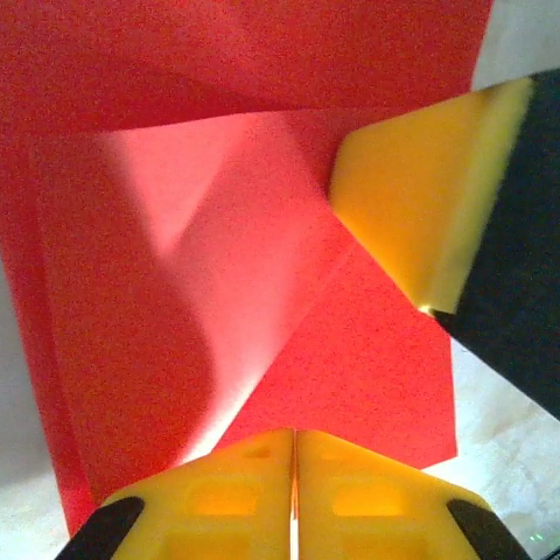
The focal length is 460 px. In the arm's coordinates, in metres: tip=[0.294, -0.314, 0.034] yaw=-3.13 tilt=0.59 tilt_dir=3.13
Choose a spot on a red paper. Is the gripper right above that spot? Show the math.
Red paper: pixel (62, 67)
Where the gripper would land: (258, 408)
Gap right in the picture ≈ -0.026 m
Gap up in the picture ≈ 0.071 m
Picture right, in the arm's axes = (cos(yaw), sin(yaw)) = (cos(-3.13), sin(-3.13)) = (-1.000, -0.012)
Picture up, in the arm's axes = (-sin(yaw), cos(yaw)) = (0.012, -1.000)
Move = gap right * picture right + gap up * picture up = -0.026 * (-1.000, -0.012) + 0.071 * (0.012, -1.000) = (0.027, -0.071) m
Goal = tip + move = (0.294, -0.314) + (0.027, -0.071) = (0.321, -0.385) m
Distance to move = sqrt(0.027^2 + (-0.071)^2) = 0.076 m
Lined up (within 0.02 m)? 0.076 >= 0.02, so no
